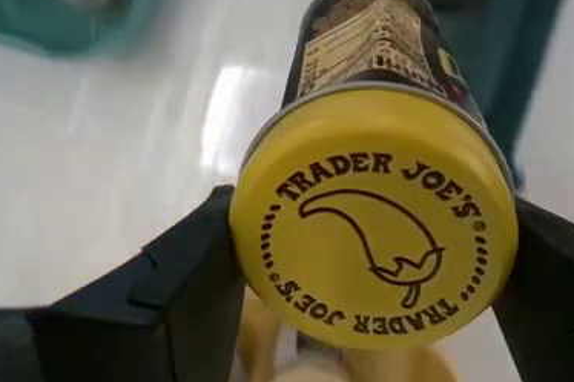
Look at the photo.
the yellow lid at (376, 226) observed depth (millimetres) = 78
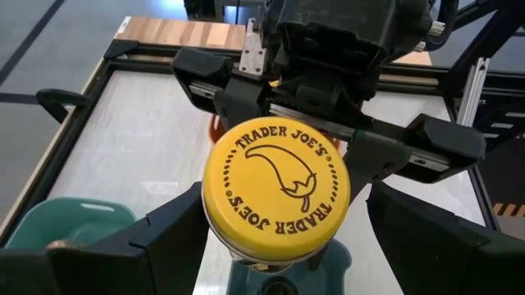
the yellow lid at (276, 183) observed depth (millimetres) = 82
